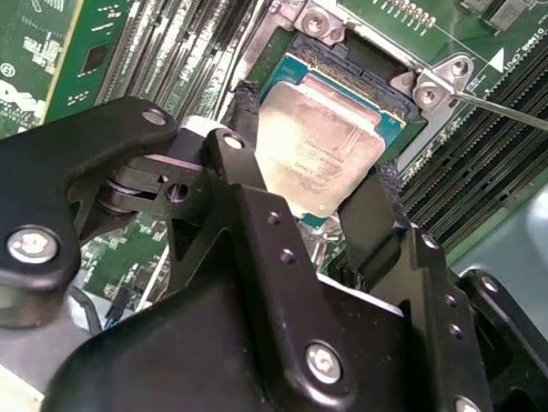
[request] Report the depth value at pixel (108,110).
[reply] 9.6 cm
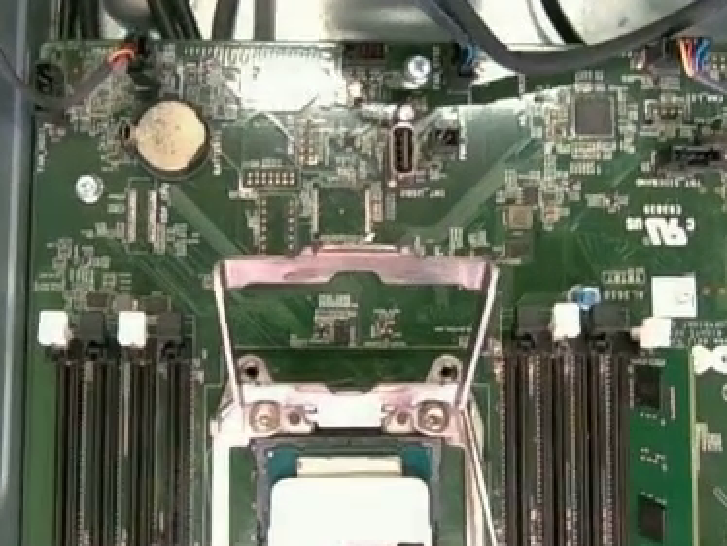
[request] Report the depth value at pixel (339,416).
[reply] 21.2 cm
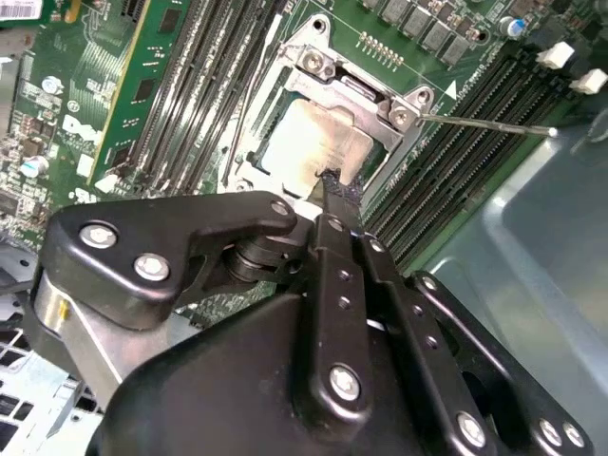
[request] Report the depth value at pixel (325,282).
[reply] 8.6 cm
